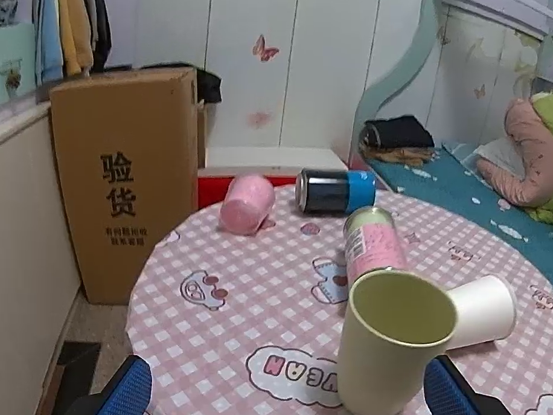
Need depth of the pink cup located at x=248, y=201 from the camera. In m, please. 0.472 m.
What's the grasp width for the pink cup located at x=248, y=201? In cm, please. 6.3 cm.
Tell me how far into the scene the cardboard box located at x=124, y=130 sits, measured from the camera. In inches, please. 38.5 in.
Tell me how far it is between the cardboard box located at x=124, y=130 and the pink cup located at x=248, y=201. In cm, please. 73.2 cm.
